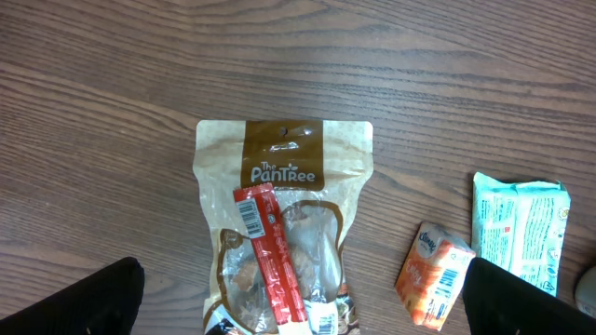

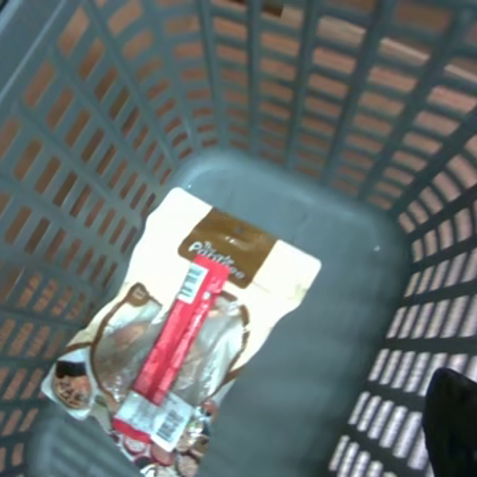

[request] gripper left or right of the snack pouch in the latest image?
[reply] Right
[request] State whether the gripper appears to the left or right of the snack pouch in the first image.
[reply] Left
